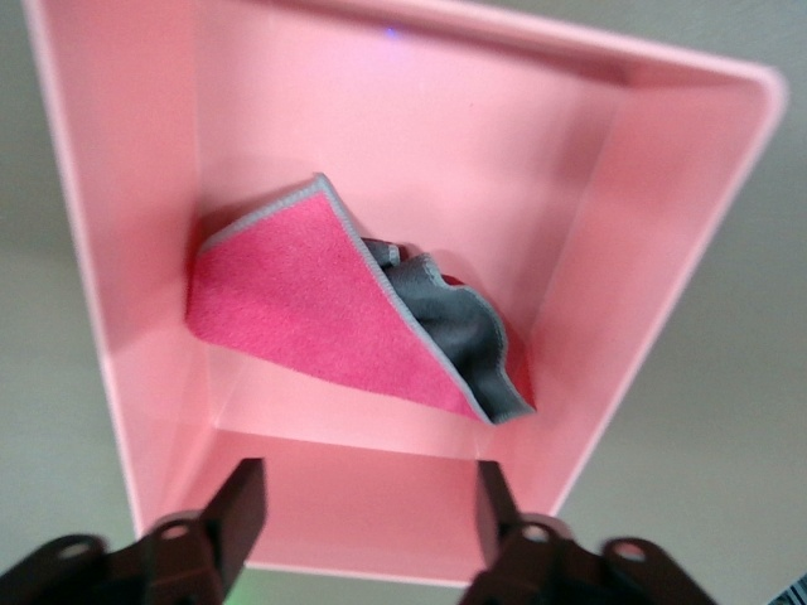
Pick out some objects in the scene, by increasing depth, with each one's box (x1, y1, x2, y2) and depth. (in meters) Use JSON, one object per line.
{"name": "pink plastic bin", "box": [26, 0, 784, 584], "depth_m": 0.278}
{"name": "pink and gray cloth", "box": [187, 175, 533, 424], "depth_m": 0.283}

